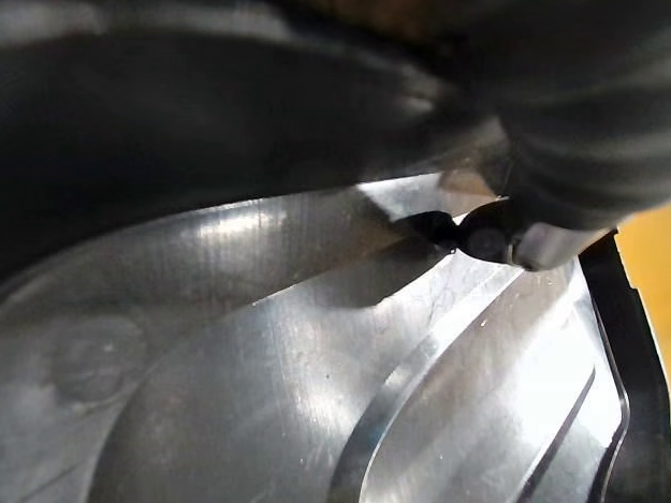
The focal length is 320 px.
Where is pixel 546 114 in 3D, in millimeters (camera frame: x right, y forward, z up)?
(35, 54, 23)

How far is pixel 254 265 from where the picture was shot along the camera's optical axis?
0.236 feet

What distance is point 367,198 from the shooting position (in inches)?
3.41

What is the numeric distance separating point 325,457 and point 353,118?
3.15 inches

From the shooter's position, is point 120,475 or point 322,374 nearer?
point 120,475

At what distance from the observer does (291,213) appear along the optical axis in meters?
0.076

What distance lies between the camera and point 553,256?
0.078 meters

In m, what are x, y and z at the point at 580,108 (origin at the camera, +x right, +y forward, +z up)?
(0.038, 0.050, 0.022)

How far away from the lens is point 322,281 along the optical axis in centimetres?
8.2

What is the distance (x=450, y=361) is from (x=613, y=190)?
2.72 inches

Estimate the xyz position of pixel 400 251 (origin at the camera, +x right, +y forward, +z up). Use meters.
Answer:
(0.020, 0.096, 0.000)

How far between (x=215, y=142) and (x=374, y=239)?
1.82 inches

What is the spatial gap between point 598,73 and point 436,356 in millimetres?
77

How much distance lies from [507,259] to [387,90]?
0.053m

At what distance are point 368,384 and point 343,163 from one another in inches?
2.29

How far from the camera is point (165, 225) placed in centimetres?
6.3

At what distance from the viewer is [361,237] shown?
8.6 centimetres

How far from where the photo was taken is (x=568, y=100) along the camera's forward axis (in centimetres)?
5.0

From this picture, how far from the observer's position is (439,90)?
70 millimetres

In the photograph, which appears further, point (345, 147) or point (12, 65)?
point (345, 147)
